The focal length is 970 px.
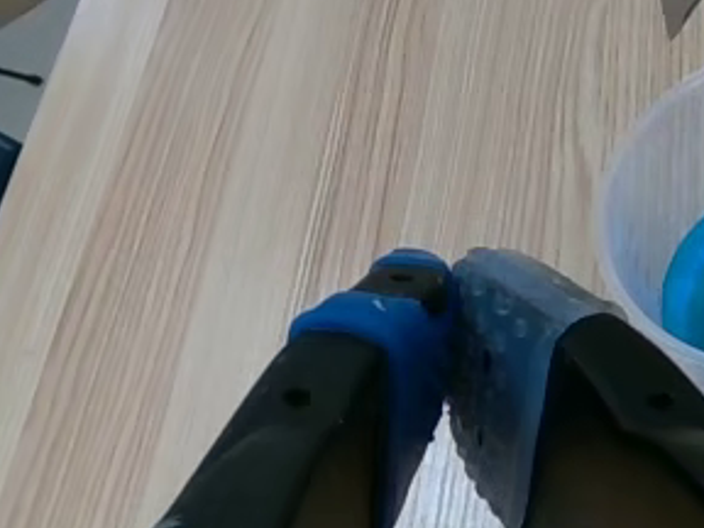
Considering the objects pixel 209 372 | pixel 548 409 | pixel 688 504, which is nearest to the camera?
pixel 688 504

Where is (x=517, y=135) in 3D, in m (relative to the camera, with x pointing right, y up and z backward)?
(0.065, 0.050, -0.382)

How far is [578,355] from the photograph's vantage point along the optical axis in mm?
99

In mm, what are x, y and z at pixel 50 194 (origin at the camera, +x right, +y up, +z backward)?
(-157, 36, -502)

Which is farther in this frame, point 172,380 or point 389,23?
point 389,23

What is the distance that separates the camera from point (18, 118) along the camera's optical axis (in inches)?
76.68

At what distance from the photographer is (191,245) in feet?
1.43

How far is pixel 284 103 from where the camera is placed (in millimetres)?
452

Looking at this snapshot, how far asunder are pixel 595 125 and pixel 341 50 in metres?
0.14

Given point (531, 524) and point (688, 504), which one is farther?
point (531, 524)

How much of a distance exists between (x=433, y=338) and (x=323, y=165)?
31.0 cm

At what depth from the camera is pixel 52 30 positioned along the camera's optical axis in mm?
2063

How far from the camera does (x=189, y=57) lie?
504 mm

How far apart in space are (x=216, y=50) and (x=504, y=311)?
1.340 feet

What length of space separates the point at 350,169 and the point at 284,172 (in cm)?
3.4

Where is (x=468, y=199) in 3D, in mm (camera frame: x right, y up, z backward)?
(45, 25, -378)

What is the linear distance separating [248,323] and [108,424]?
2.92 inches

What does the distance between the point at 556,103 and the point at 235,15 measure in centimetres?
19.6

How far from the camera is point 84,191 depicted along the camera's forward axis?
0.49 m

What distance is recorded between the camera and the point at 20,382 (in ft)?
1.45

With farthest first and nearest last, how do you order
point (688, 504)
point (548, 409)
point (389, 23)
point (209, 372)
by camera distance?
point (389, 23)
point (209, 372)
point (548, 409)
point (688, 504)

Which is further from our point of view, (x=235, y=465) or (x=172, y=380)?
(x=172, y=380)

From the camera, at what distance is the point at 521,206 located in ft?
1.20
